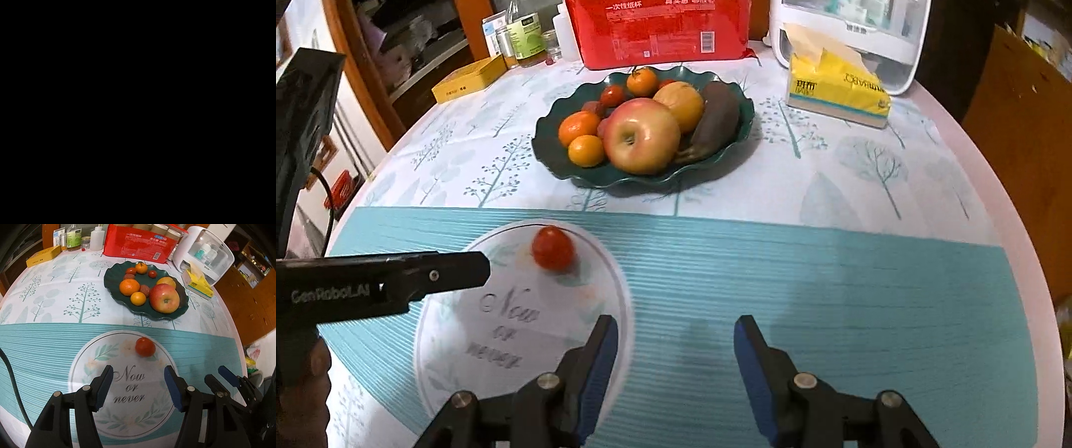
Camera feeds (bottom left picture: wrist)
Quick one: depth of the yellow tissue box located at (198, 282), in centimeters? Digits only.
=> 31.3
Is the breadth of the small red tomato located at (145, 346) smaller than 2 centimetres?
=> No
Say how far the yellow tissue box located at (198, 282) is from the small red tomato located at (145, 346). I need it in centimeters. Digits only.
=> 35.0
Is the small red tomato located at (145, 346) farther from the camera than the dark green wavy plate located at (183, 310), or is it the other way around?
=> dark green wavy plate
